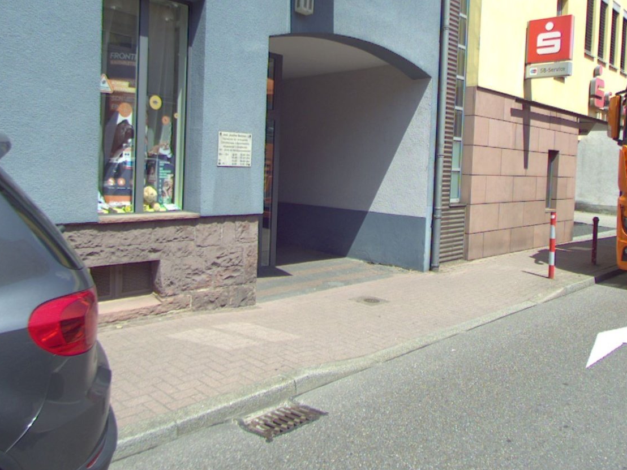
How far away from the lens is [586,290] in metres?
8.37

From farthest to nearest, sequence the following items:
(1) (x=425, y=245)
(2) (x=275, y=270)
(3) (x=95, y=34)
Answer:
(1) (x=425, y=245)
(2) (x=275, y=270)
(3) (x=95, y=34)

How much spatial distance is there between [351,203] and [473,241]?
7.43ft

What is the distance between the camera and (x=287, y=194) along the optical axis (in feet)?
35.8

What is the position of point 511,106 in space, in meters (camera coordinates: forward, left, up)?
(10.60, -3.75, 2.35)

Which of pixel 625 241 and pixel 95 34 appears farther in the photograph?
pixel 625 241

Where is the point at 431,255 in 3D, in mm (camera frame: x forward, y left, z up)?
(8898, -1840, -303)

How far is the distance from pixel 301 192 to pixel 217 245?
4915mm

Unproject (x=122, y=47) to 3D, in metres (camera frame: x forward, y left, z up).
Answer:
(5.36, 1.88, 1.77)

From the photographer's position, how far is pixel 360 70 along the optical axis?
9406 millimetres

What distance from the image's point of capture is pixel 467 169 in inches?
386

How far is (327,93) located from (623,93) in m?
4.85

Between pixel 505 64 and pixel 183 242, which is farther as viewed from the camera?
pixel 505 64

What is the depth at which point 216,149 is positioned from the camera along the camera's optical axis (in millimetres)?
5688

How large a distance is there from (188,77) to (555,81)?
932 centimetres

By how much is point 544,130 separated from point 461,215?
364 centimetres

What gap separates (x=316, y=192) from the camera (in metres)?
10.4

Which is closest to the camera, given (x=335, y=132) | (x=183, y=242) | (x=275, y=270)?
(x=183, y=242)

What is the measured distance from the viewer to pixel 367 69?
30.5 ft

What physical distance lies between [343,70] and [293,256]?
323 centimetres

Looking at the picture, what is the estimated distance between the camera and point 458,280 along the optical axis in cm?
825

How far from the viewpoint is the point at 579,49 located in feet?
42.4

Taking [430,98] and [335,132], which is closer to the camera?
[430,98]
